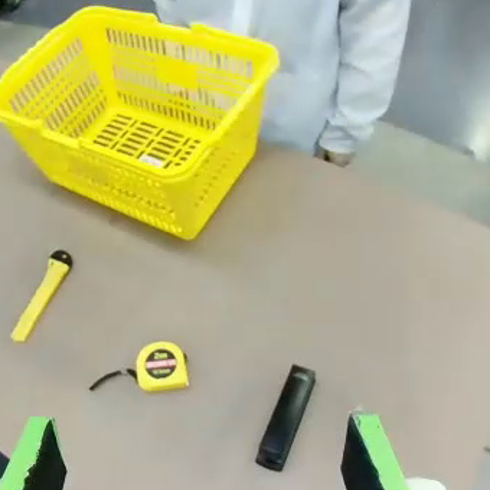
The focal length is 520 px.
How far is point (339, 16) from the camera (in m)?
0.794
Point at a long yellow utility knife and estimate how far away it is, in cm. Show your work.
Pixel: (61, 263)
Edge pixels: (21, 341), (66, 251)
Apparent span = sqrt((66 - 21)^2 + (341 - 251)^2) = 101 px
Actual span ≈ 14.3 cm
Distance = focal length * actual span / apparent span = 520 * 14.3 / 101 = 73.6 cm
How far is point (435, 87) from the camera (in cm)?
213.1
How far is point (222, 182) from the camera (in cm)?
70.1
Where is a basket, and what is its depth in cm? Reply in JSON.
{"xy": [134, 110], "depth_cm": 86.7}
